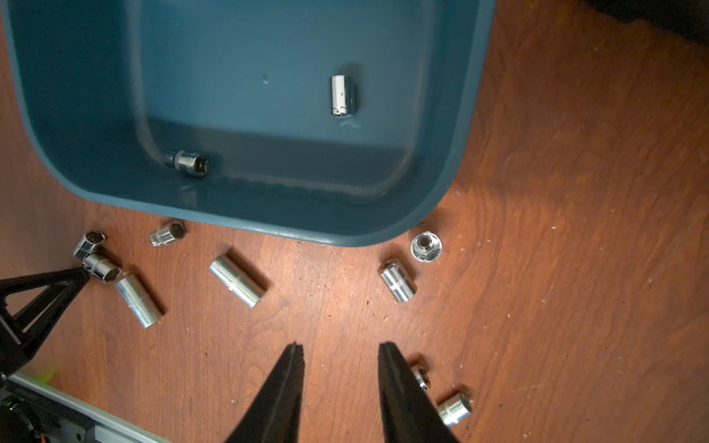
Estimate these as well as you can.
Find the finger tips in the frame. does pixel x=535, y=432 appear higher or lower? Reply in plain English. In the frame, pixel x=535, y=432 appears lower than the finger tips.
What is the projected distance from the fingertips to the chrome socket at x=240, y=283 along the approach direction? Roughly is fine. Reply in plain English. The axial distance from the jaws to the chrome socket at x=240, y=283 is 9 cm.
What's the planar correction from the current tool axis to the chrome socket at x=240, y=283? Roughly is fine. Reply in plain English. The in-plane displacement from the gripper axis to the chrome socket at x=240, y=283 amounts to 9 cm to the left and 4 cm down.
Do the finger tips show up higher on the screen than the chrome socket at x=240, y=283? No.
